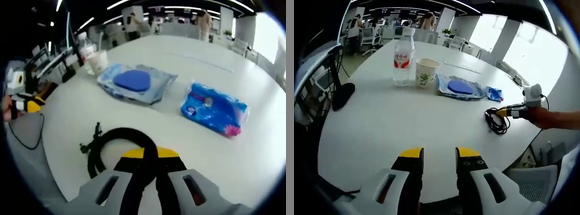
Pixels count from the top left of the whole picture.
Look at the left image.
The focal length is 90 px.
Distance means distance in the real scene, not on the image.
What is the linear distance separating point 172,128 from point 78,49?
391 mm

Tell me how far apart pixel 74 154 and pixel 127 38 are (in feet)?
12.952

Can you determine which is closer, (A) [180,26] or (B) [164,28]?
(A) [180,26]

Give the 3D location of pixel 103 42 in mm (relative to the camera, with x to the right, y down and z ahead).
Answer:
(-1998, -2871, 3346)

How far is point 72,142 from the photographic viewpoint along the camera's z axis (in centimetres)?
13.9

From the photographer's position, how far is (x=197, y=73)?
0.785 feet

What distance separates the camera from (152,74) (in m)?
0.232

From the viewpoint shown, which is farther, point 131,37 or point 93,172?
point 131,37

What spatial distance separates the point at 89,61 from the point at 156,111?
0.252 metres

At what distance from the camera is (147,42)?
0.559 meters

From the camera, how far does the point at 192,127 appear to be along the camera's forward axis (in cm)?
13.9

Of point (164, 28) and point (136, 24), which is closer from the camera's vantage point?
point (164, 28)

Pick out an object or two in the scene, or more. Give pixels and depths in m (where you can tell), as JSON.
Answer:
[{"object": "coiled black cable", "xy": [117, 142]}, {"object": "blue tissue pack", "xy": [214, 109], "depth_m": 0.144}]

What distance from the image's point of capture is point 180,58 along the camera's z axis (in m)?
0.316

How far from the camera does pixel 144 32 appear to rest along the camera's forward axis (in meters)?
2.235

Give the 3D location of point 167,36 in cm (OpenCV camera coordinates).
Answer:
(19.4, -66.6, 73.3)

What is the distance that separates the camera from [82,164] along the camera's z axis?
0.111 meters
